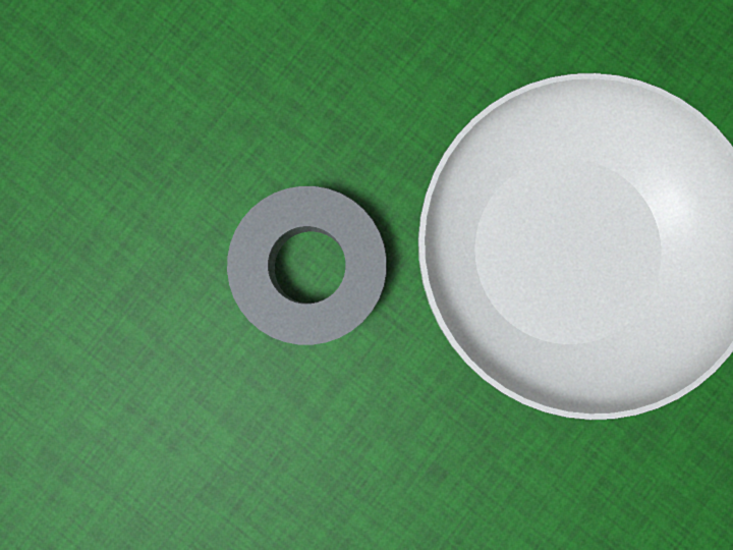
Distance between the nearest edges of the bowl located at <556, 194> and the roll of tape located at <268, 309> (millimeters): 15
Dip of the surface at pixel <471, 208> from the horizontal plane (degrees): 24
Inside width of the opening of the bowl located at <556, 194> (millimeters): 129
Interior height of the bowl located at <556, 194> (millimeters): 28
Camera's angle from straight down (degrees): 3
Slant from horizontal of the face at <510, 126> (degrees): 43
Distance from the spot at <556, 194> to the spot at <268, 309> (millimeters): 133
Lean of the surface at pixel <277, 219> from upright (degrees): 90
